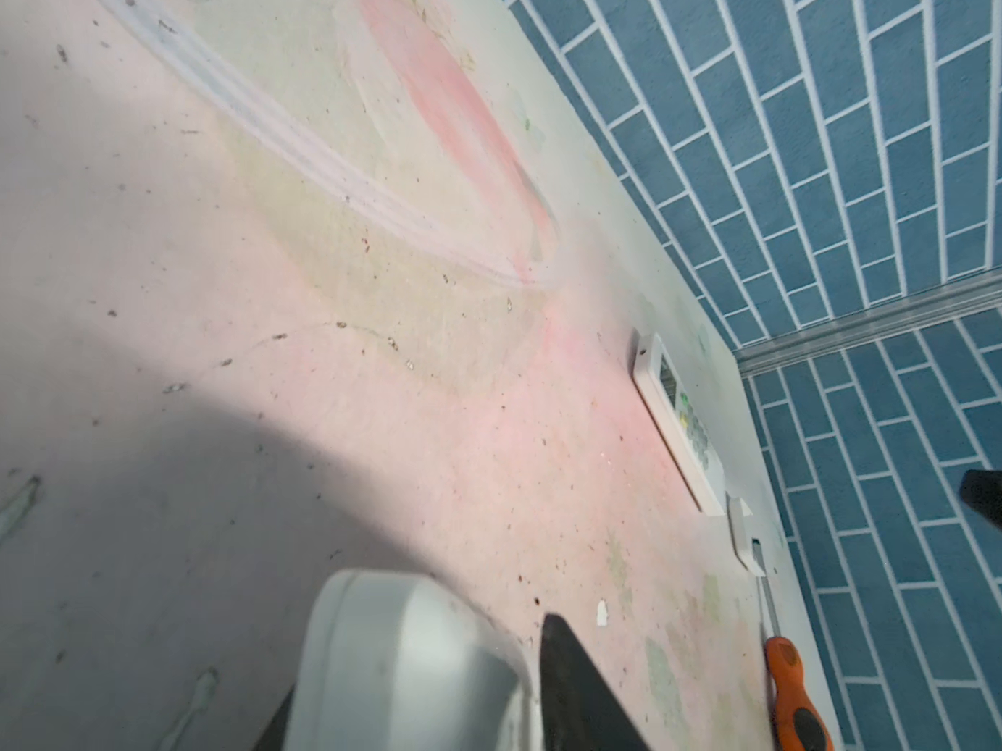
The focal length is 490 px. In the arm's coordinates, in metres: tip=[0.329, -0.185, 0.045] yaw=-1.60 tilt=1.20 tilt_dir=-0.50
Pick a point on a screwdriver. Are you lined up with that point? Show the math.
Screwdriver: pixel (789, 719)
Where the gripper would land if lowered straight down: (439, 639)
Error right in the image ≈ 0.396 m
Error up in the image ≈ -0.042 m
Image right, in the arm's axes = (cos(yaw), sin(yaw)) = (cos(-1.60), sin(-1.60)) = (-0.029, -1.000)
Image up, in the arm's axes = (-sin(yaw), cos(yaw)) = (1.000, -0.029)
Move = error right * image right + error up * image up = 0.396 * (-0.029, -1.000) + (-0.042) * (1.000, -0.029) = (-0.053, -0.395) m
Goal = tip + move = (0.329, -0.185) + (-0.053, -0.395) = (0.276, -0.580) m
Distance to move = sqrt((-0.053)^2 + (-0.395)^2) = 0.399 m
Lined up (within 0.02 m)? 0.399 >= 0.02, so no
